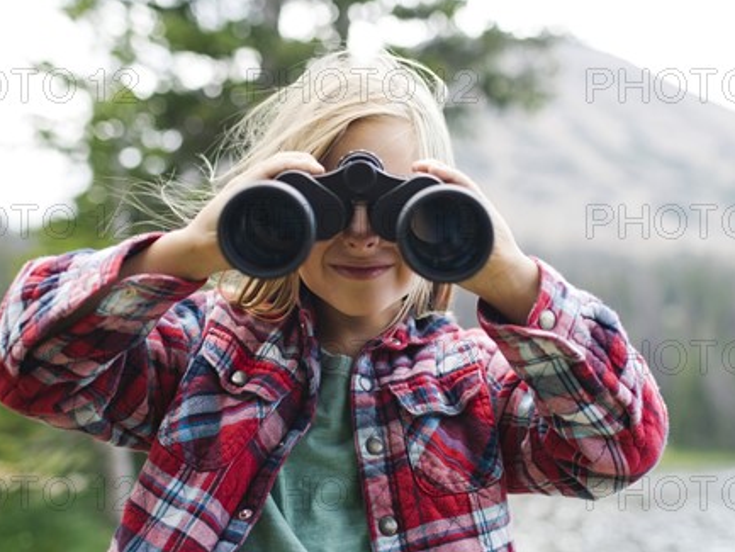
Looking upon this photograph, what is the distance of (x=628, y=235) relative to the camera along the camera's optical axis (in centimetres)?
354

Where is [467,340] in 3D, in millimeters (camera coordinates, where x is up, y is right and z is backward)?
(-92, 142, -1300)

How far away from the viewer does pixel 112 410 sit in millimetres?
1175

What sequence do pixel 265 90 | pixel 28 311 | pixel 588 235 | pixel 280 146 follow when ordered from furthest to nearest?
pixel 265 90, pixel 588 235, pixel 280 146, pixel 28 311

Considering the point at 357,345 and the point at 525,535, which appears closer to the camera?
the point at 357,345

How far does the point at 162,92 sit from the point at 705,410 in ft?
9.04

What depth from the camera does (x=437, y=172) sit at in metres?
1.11

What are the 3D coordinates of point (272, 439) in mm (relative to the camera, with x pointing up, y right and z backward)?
(-207, -121, -1176)

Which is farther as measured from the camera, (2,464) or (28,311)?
(2,464)

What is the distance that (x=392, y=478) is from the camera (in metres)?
1.17

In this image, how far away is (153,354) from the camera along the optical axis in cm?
121

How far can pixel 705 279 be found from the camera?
151 inches

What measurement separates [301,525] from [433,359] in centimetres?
28

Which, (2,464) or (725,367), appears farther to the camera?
(2,464)

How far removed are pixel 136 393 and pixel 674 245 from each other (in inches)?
125

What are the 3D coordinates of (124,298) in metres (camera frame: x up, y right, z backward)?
(-0.03, -0.28, -1.09)

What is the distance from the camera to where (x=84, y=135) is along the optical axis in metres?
4.52

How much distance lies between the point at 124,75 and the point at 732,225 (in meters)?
2.92

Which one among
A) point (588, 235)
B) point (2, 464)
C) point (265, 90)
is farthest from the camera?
point (2, 464)

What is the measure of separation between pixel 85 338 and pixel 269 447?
0.26 meters

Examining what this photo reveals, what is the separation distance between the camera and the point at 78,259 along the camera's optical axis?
3.81ft

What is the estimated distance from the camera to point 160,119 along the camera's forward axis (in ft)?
14.4

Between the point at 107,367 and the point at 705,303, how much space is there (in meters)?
3.06
